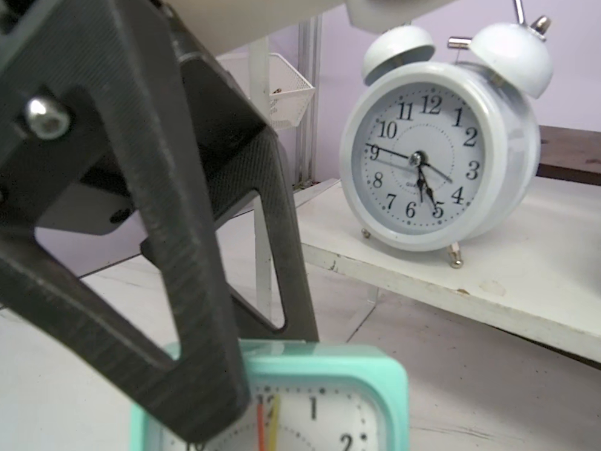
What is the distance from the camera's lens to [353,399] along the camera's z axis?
3.31 inches

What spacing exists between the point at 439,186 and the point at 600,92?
47.8 cm

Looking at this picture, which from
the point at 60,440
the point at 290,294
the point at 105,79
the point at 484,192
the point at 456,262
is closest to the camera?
the point at 105,79

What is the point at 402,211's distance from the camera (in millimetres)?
216

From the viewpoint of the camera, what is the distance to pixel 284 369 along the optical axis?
0.271 feet

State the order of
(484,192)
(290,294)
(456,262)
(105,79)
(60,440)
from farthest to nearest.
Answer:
(60,440)
(456,262)
(484,192)
(290,294)
(105,79)

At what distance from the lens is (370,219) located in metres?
0.217

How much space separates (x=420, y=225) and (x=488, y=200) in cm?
3.7

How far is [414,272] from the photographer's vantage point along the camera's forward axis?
20.8 centimetres

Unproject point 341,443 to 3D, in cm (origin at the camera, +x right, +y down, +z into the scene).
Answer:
(0.8, 4.2, 8.2)

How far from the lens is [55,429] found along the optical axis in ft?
0.998

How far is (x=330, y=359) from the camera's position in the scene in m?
0.084

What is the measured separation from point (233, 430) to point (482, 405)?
0.330m

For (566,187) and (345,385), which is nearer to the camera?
(345,385)

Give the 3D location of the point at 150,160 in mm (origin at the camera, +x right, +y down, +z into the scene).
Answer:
(-26, -10, 68)

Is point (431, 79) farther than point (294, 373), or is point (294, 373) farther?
point (431, 79)

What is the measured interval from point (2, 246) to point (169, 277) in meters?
0.037

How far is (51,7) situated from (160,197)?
1.35 inches

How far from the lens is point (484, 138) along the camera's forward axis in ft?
0.620

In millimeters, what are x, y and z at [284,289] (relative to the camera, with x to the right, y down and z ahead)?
(-6, 20, 137)

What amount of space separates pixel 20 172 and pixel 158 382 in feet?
0.156

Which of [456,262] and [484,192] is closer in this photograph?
[484,192]

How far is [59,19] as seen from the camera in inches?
2.63
